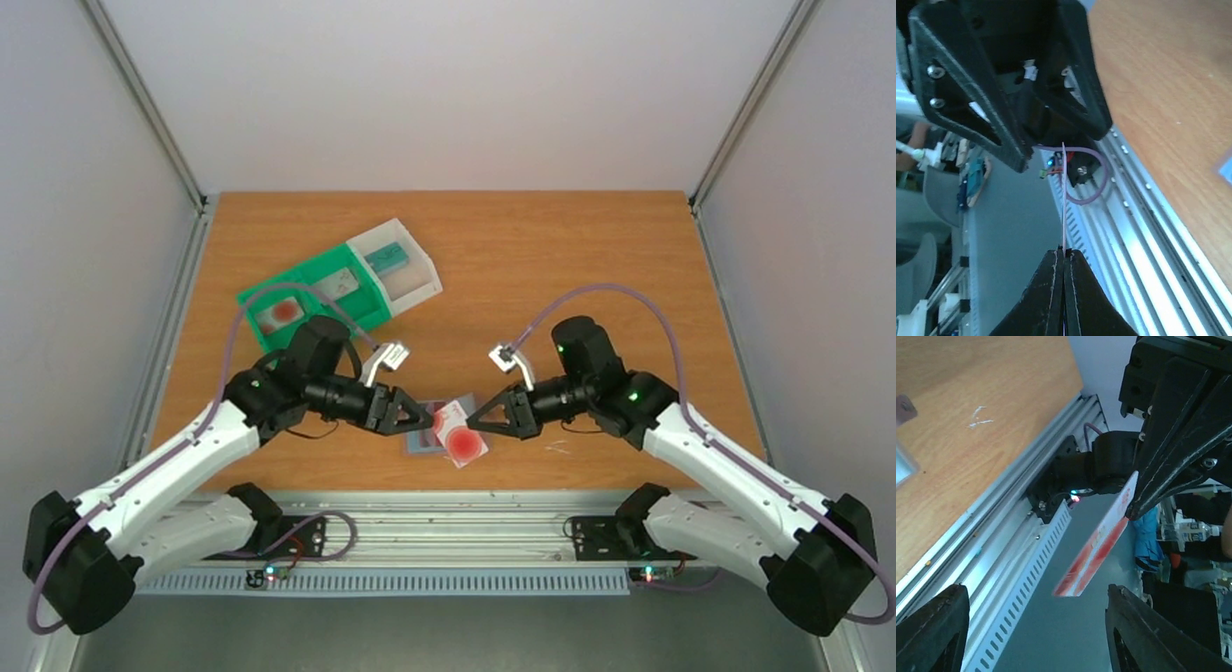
- distance gripper fingertips→the card at column 1093, row 549? Reply in plain English.
- Straight-line range from the fingertips to the card at column 1093, row 549: 36 millimetres.
